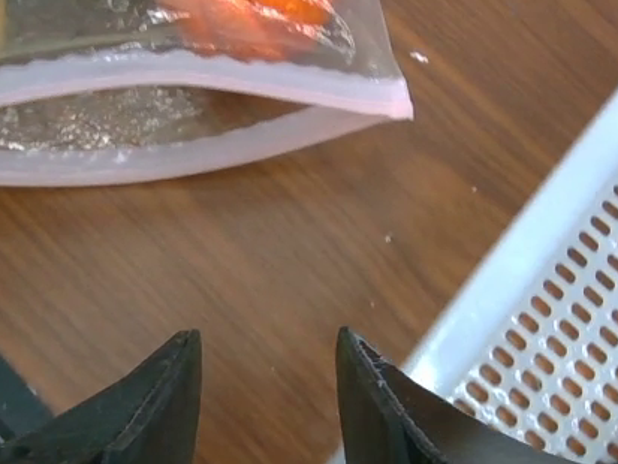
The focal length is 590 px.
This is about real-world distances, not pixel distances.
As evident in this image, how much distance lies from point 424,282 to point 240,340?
0.277 ft

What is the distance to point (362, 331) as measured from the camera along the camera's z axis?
253 millimetres

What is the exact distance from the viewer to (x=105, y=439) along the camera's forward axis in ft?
0.251

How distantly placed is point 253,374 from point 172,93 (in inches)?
4.80

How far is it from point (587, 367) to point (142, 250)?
0.201 m

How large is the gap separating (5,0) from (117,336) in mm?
134

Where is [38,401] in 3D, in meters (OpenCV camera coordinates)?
(-0.110, 0.069, 0.228)

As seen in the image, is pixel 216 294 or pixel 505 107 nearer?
pixel 216 294

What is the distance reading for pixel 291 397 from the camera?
24.3 centimetres

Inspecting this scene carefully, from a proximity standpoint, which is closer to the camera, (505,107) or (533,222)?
(533,222)

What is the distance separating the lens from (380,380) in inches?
4.16

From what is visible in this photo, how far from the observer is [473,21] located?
11.47 inches

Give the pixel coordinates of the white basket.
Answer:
(590, 353)

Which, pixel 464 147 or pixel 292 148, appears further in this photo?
pixel 464 147

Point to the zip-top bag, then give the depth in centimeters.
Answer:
(126,114), 24.3 centimeters

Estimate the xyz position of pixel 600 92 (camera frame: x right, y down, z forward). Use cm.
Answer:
(13.9, -6.6, 29.3)

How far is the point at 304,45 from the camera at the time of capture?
0.220 m

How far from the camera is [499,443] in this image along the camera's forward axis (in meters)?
0.078

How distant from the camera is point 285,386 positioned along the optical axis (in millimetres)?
243
